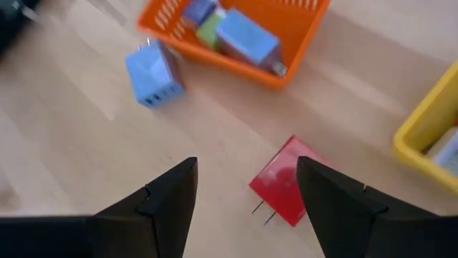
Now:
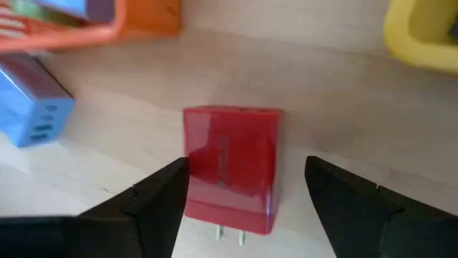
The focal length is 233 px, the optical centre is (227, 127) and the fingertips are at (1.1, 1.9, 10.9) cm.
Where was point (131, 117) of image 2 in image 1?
[221, 122]
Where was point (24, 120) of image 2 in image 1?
[156, 87]
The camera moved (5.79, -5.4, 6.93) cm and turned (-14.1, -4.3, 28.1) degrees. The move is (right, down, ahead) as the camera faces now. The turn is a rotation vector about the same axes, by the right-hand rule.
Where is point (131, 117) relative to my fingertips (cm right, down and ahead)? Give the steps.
Same point in image 1: (221, 122)
Lens distortion: small
With the camera's turn undone = (221, 122) rotated by (14.1, 4.3, -28.1) degrees = (222, 65)
Shift in x = 222 - 131 = 91 px
Pixels from centre = 222 - 227 = -5 px
Depth = (focal length · move right - pixels from centre · move ahead) / shift = (233 · 5.79 - (-5) · 6.93) / 91 = (1349.07 - (-34.65)) / 91 = 1383.72 / 91 = 15.2 cm
Right of the camera = (x - centre x) · depth / focal length = (131 - 227) · 15.2 / 233 = -6.3 cm
Down from the camera = (y - centre y) · depth / focal length = (117 - 127) · 15.2 / 233 = -0.7 cm
Offset = (right, down, depth) - fingertips = (-6.3, -0.7, 15.2) - (1.1, 1.9, 10.9) = (-7.4, -2.6, 4.3) cm
Between the fingers? no
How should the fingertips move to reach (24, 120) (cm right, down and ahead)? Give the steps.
Same point in image 1: (156, 87)
Lens distortion: small
With the camera's turn undone = (156, 87) rotated by (14.1, 4.3, -28.1) degrees = (146, 65)
Shift in x = 146 - 24 = 122 px
Pixels from centre = 146 - 227 = -81 px
Depth = (focal length · move right - pixels from centre · move ahead) / shift = (233 · 5.79 - (-81) · 6.93) / 122 = (1349.07 - (-561.33)) / 122 = 1910.4 / 122 = 15.7 cm
Right of the camera ≈ -13.9 cm
Down from the camera ≈ -0.5 cm
Offset = (right, down, depth) - fingertips = (-13.9, -0.5, 15.7) - (1.1, 1.9, 10.9) = (-15.0, -2.4, 4.8) cm
Between the fingers? no
